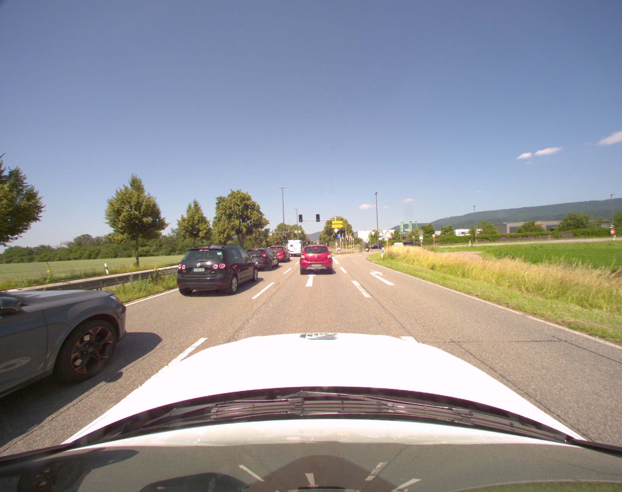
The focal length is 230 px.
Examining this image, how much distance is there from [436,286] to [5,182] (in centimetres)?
2659

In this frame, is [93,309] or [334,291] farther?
[334,291]

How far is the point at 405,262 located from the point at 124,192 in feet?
99.4

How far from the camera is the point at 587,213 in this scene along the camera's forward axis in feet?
197

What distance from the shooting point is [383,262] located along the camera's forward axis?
17.4 meters

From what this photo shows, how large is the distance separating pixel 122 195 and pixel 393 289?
3099 cm

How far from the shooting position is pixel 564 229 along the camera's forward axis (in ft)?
208

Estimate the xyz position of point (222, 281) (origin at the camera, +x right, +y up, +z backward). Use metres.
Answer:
(-2.83, -1.10, -7.09)

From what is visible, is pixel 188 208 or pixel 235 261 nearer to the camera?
pixel 235 261

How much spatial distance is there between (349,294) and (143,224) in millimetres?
28812

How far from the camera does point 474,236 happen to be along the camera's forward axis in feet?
208

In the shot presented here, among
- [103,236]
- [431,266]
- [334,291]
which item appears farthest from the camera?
[103,236]

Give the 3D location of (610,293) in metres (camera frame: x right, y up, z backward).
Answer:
(7.04, -1.15, -5.56)

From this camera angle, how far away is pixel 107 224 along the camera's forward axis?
26239 mm

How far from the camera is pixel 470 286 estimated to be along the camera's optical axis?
747 centimetres

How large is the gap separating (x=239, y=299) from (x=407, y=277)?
7.10 m

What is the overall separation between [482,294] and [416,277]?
3.94 metres

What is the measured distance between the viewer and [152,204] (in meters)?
27.1

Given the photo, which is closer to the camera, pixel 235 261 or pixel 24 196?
pixel 235 261

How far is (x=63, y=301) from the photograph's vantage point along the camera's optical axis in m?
2.60

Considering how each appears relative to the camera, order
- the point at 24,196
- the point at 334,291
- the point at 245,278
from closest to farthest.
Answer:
the point at 334,291 → the point at 245,278 → the point at 24,196

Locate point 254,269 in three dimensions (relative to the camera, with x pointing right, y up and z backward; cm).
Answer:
(-259, -104, -992)

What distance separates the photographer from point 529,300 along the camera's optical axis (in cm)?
581
